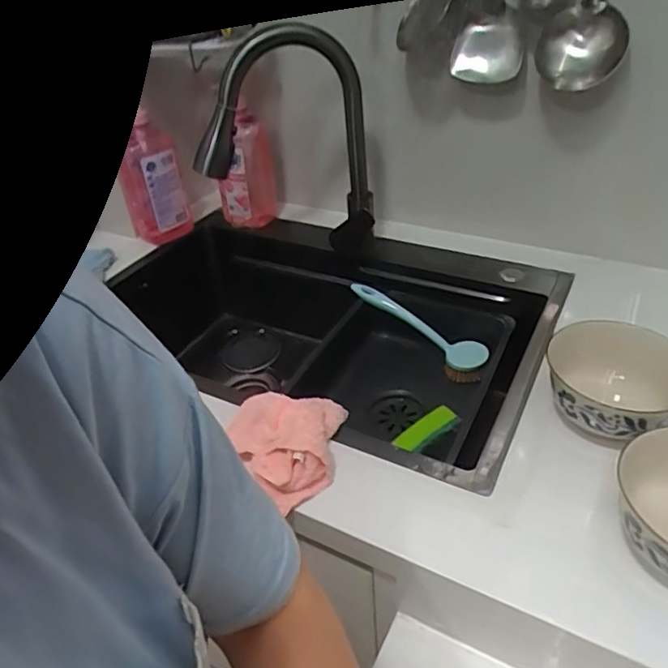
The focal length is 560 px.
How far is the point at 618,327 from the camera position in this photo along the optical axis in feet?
1.973

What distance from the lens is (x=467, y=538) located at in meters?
0.506

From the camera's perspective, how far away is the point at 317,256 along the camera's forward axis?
3.044ft

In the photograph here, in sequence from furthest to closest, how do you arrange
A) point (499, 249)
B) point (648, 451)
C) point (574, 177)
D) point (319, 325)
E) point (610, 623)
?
point (319, 325) → point (499, 249) → point (574, 177) → point (648, 451) → point (610, 623)

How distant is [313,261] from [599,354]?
479 millimetres

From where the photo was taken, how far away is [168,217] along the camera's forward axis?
3.121ft

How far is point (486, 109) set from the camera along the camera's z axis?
78.8 centimetres

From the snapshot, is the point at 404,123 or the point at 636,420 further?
the point at 404,123

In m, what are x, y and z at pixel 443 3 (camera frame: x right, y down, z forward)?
(0.124, -0.374, 0.637)

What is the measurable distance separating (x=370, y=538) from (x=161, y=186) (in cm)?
67.0

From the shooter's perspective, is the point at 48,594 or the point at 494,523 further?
the point at 494,523

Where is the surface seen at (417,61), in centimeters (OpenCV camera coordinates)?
(10.7, -34.9, 72.0)

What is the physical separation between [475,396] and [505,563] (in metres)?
0.374

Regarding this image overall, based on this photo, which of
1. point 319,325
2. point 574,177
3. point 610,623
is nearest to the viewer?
point 610,623

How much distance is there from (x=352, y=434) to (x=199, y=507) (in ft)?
1.113

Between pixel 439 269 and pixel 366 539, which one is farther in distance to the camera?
pixel 439 269

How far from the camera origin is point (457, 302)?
85.0 cm

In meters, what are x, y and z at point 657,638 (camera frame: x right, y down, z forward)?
(0.245, 0.230, 0.426)

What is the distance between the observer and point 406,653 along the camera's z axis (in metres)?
0.526

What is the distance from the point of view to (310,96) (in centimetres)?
82.9

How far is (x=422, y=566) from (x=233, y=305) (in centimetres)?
69.5

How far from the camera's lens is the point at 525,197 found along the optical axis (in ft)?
2.776

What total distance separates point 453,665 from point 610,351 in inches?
13.94
